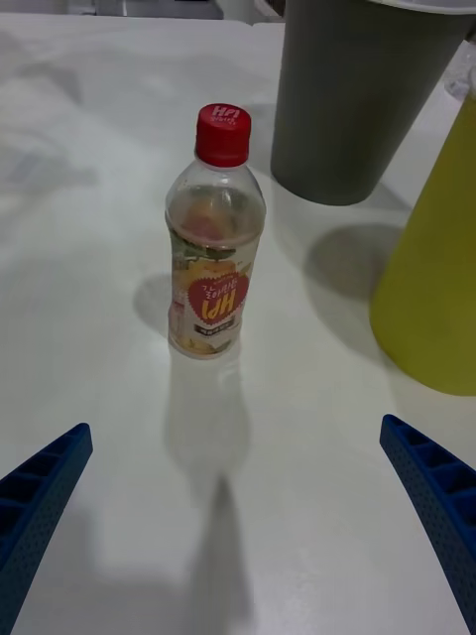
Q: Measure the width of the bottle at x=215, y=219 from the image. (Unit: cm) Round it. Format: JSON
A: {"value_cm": 6}
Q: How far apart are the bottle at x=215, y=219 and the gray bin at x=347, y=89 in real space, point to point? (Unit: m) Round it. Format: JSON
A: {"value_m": 0.27}
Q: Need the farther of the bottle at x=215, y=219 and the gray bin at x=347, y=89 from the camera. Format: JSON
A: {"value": "gray bin"}
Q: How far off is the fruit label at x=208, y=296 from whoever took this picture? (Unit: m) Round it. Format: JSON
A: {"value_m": 0.29}
